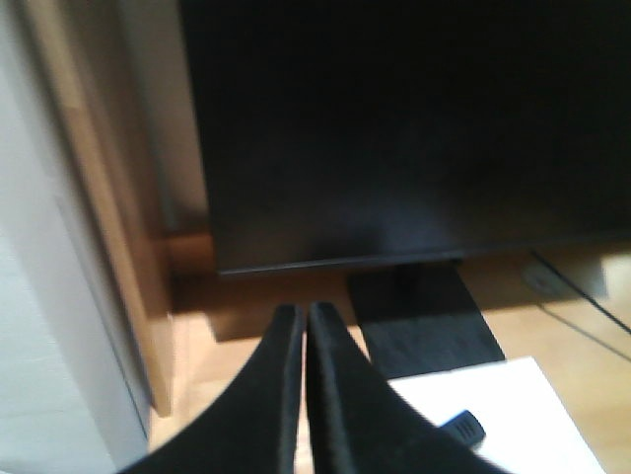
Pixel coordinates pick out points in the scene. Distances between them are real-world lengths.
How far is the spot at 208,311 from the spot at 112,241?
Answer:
12.3 inches.
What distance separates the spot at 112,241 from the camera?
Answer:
15.6 inches.
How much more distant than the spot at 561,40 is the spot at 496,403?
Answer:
5.7 inches.
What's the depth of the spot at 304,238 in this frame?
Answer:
19.9 inches.
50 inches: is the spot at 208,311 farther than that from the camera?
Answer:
No.
